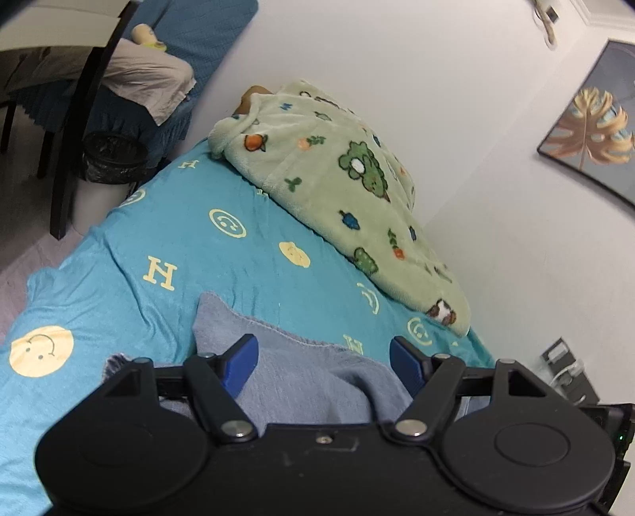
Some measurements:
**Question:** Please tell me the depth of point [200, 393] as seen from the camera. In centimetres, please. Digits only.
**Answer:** 7.3

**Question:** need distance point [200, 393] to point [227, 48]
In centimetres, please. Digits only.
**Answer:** 123.6

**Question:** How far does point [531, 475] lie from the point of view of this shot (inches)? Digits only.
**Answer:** 1.5

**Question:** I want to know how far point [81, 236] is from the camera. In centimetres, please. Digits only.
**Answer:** 65.6

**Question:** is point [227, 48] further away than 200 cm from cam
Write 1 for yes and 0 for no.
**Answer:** 0

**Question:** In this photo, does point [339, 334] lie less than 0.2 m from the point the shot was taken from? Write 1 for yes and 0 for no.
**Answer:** 0

